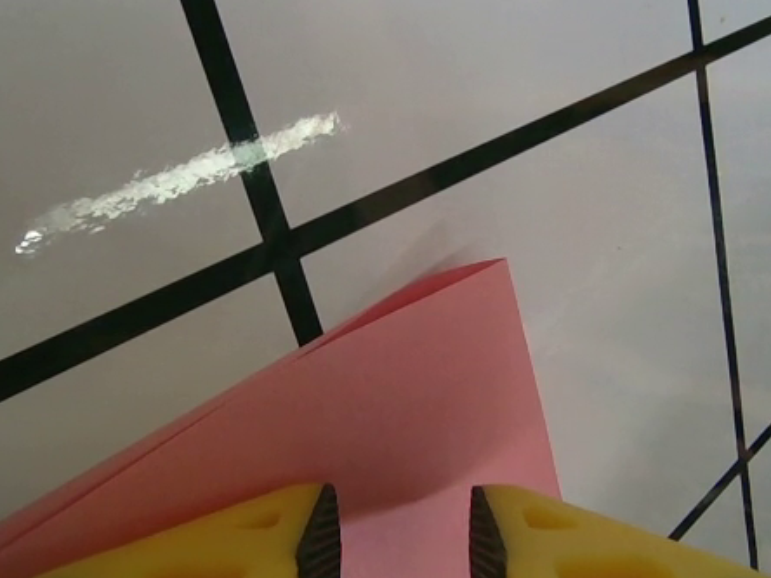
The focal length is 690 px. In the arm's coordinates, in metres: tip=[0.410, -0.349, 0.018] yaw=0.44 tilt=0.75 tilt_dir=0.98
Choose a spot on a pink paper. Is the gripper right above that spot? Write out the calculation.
Pink paper: at (408, 407)
Spot straight below the gripper: (375, 498)
Error right in the image ≈ 0.006 m
Error up in the image ≈ 0.012 m
Image right, in the arm's axes = (cos(yaw), sin(yaw)) = (cos(0.44), sin(0.44)) = (0.905, 0.426)
Image up, in the arm's axes = (-sin(yaw), cos(yaw)) = (-0.426, 0.905)
Move = error right * image right + error up * image up = 0.006 * (0.905, 0.426) + 0.012 * (-0.426, 0.905) = (0.000, 0.013) m
Target = tip + move = (0.410, -0.349) + (0.000, 0.013) = (0.410, -0.336) m
Length of the move = sqrt(0.000^2 + 0.013^2) = 0.013 m
Lined up (within 0.02 m)? 0.013 < 0.02, so yes
